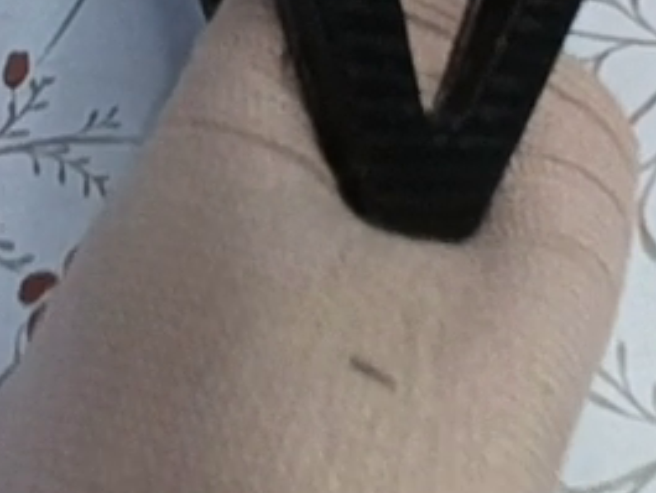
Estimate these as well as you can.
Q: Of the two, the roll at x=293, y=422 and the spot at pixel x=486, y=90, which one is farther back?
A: the spot at pixel x=486, y=90
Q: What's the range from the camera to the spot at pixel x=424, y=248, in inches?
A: ~3.5 inches
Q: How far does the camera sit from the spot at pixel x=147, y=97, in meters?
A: ~0.142 meters
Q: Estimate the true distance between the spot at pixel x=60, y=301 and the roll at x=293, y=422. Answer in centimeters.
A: ~3.2 centimeters
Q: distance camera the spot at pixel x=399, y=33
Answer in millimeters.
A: ~86 millimeters
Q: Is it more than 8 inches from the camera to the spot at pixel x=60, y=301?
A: no
